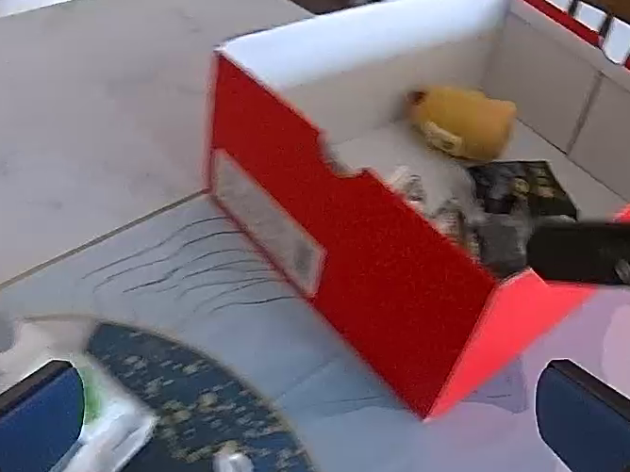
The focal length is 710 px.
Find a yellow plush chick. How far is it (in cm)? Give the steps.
Location: (468, 125)
Edge pixels: (409, 104), (508, 137)
Size in the image = sqrt((508 - 409)**2 + (137 - 104)**2) = 104 px
Real size ~ 7.7 cm
Depth = focal length * real size / size in the image = 710 * 7.7 / 104 = 52.6 cm
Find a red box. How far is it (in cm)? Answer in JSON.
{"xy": [306, 125], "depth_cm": 34.3}
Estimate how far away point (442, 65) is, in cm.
53.7
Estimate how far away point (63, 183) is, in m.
0.44
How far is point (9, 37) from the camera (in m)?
0.56
